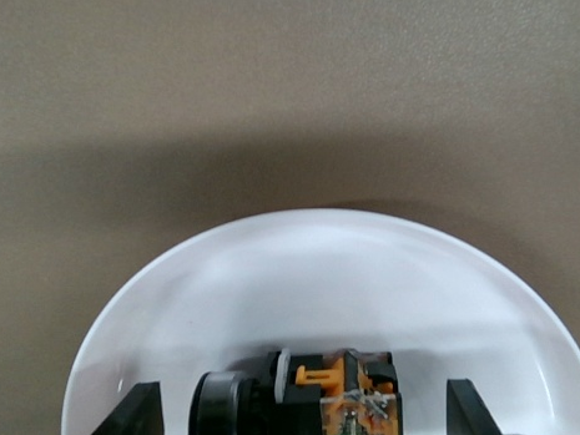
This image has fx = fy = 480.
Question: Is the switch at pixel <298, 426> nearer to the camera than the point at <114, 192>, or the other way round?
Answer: the switch at pixel <298, 426>

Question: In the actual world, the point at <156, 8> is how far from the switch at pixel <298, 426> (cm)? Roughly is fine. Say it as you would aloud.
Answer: fourteen centimetres

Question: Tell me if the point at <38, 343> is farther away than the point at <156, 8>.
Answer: yes

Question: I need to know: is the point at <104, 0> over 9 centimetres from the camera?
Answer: yes

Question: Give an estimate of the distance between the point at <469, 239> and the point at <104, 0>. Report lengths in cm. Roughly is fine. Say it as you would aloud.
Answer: fourteen centimetres

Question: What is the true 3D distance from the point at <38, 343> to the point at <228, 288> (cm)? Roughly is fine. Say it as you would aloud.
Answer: eight centimetres

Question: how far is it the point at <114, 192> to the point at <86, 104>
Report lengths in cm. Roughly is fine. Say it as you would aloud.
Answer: three centimetres

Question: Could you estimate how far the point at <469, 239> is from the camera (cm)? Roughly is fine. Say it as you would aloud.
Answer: sixteen centimetres

